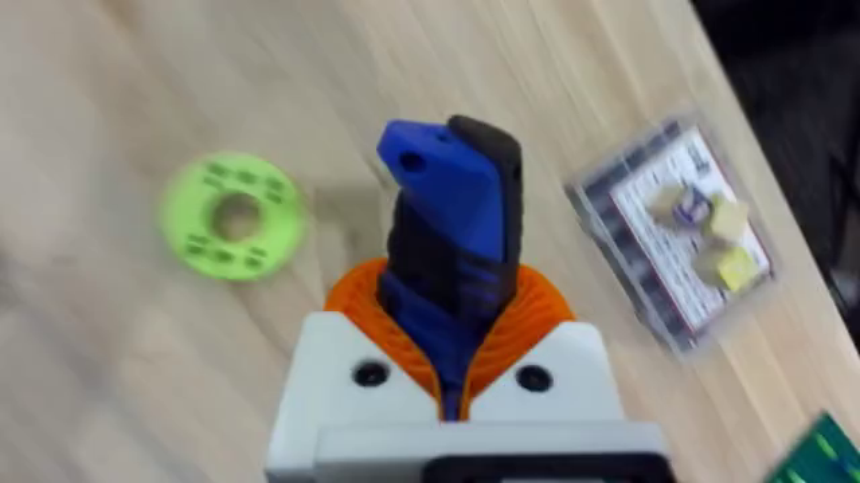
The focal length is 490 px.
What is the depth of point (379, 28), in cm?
37.1
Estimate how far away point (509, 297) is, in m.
0.162
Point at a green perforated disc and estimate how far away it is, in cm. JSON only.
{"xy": [231, 173], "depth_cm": 33.4}
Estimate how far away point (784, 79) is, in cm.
138.5
